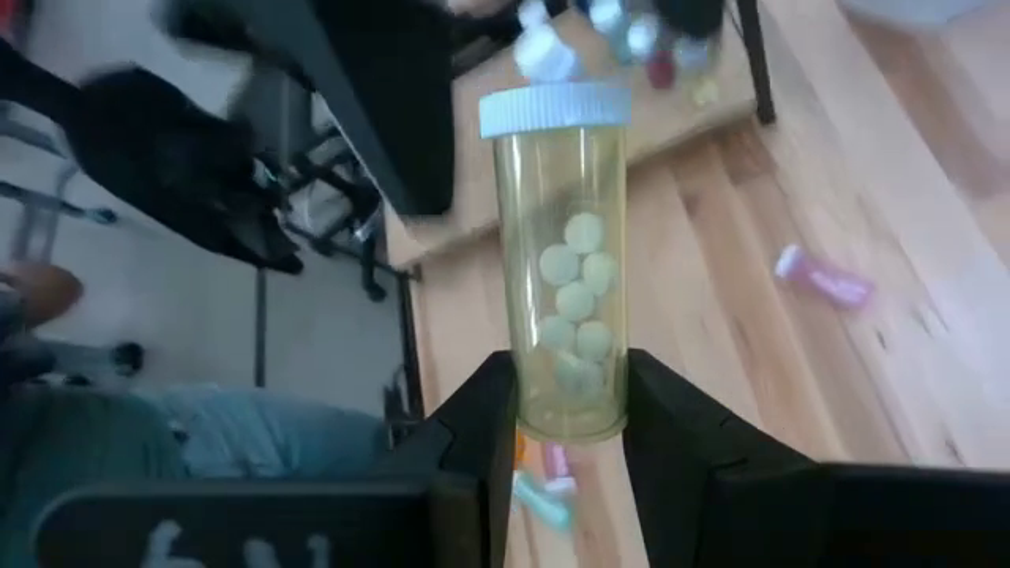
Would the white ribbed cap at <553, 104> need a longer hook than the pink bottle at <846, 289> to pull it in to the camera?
no
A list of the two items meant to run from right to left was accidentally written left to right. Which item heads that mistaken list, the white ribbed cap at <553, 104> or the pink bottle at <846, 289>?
the white ribbed cap
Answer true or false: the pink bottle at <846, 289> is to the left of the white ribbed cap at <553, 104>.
false
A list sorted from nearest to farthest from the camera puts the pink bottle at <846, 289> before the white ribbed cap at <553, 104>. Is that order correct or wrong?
wrong
